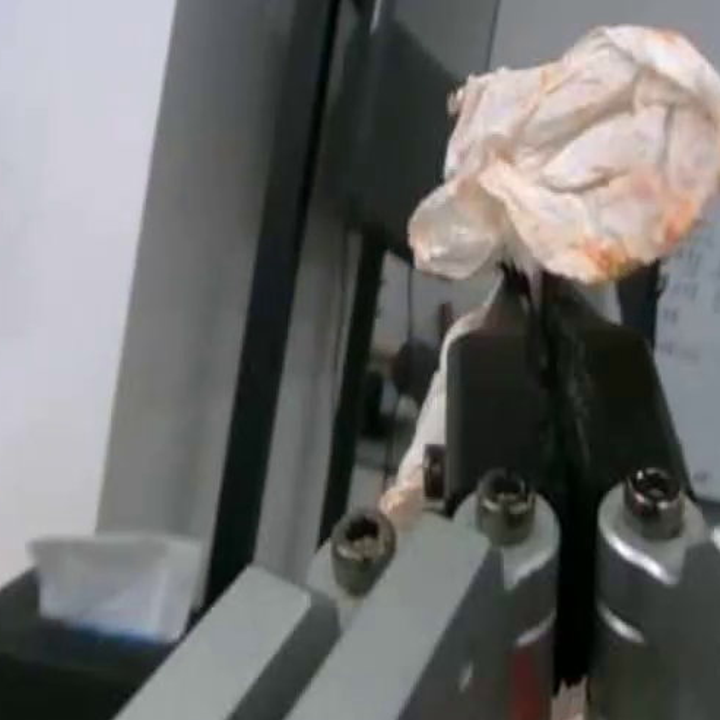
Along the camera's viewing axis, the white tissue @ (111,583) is 58.9cm out.
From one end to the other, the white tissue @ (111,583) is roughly 12.6cm.
